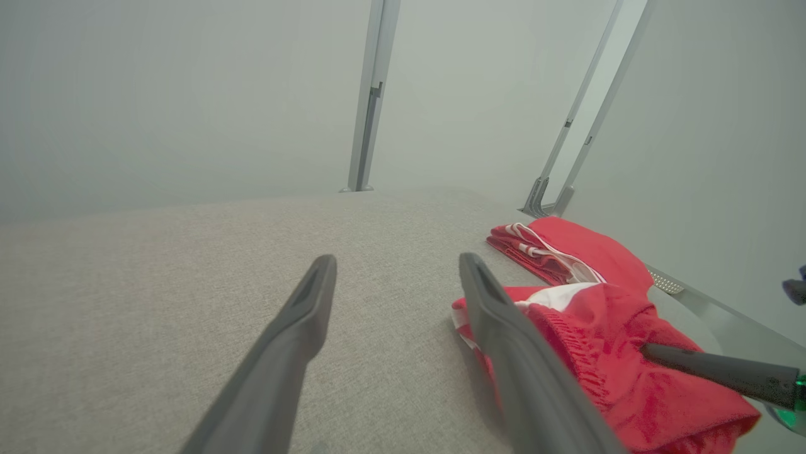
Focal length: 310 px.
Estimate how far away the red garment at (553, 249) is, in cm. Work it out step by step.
Physical size ≈ 18.2 cm
Opposite edges: (497, 227), (649, 288)
Apparent size = √((649 - 497)² + (288 - 227)²) = 164 px
Depth = focal length · physical size / apparent size = 310 · 18.2 / 164 = 34.4 cm
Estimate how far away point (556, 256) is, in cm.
34.1
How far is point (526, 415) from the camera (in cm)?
6.0
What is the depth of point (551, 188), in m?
1.342
